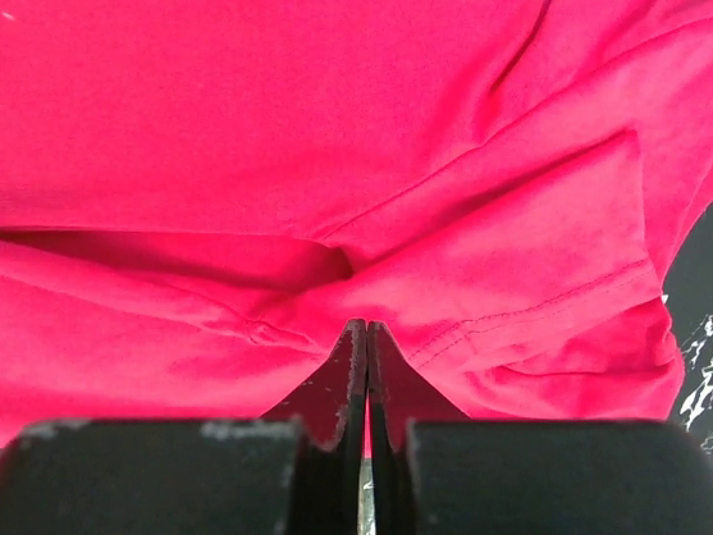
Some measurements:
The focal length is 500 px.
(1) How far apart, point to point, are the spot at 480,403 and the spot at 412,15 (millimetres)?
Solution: 175
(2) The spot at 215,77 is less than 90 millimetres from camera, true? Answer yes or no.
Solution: No.
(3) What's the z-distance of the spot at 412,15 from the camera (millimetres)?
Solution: 183
